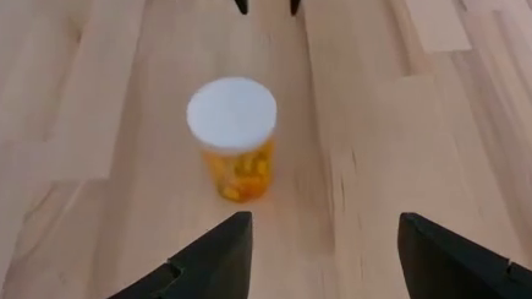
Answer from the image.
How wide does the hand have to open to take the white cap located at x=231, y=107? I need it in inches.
I'd put it at 1.7 in.
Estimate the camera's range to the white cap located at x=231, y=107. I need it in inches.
About 7.9 in.
